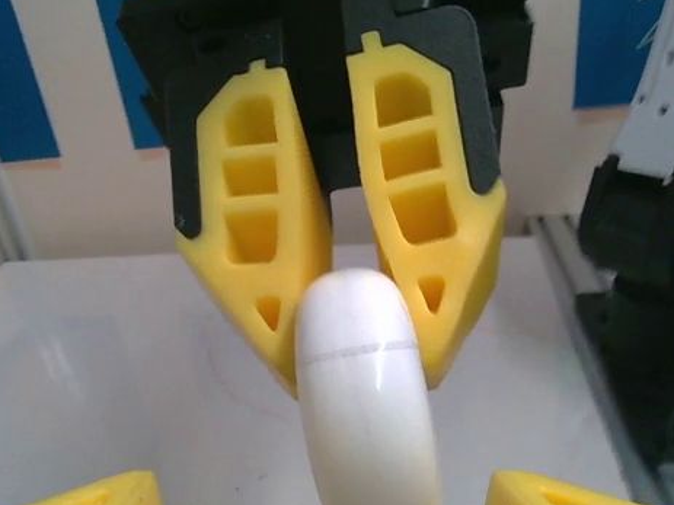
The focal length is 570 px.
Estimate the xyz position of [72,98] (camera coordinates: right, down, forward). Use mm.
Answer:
(-344, -200, 738)

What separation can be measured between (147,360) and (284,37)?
1.449 feet

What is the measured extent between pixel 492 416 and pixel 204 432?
207mm

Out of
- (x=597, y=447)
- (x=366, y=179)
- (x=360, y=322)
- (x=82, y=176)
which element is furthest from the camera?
(x=82, y=176)

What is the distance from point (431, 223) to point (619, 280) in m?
0.342

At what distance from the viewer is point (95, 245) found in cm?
82.0

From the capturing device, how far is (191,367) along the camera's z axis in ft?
1.613

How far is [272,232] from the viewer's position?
0.375 ft

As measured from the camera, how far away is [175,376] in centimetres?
48.3

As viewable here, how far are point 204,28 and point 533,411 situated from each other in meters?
0.352

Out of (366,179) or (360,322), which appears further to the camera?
(366,179)

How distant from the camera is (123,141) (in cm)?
75.8

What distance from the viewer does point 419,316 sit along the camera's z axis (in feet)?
0.336

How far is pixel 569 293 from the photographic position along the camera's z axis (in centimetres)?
53.4

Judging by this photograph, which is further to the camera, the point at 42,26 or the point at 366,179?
the point at 42,26

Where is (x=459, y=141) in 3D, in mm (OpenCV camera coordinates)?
(23, -20, 109)

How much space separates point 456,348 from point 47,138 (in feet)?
2.609

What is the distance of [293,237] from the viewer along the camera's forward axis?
10.9 cm

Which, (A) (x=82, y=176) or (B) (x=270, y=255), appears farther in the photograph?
(A) (x=82, y=176)

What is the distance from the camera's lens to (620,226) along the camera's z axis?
14.25 inches

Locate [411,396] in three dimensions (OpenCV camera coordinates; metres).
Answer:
(0.011, 0.022, 0.085)

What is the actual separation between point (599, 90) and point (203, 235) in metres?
0.644

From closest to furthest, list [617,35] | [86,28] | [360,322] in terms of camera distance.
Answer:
[360,322]
[617,35]
[86,28]
